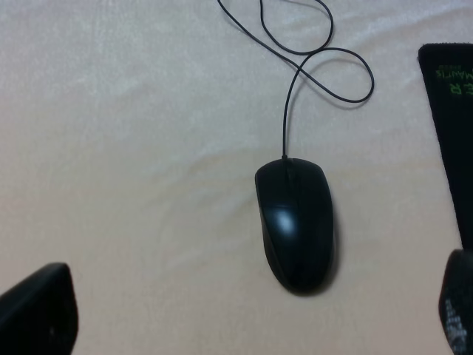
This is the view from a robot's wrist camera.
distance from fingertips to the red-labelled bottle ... not visible
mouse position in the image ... (295, 221)
